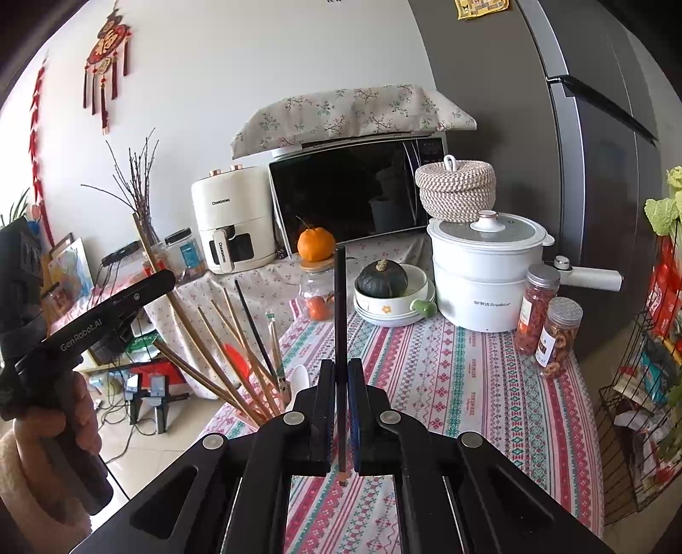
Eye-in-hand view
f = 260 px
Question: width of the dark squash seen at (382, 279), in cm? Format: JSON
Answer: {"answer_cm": 10.2}

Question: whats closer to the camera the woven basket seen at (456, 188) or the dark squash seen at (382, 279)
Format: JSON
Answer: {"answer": "woven basket"}

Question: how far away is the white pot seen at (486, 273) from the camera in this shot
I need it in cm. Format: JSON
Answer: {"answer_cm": 36.7}

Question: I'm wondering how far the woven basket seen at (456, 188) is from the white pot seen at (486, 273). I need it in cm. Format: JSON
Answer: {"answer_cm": 15.8}

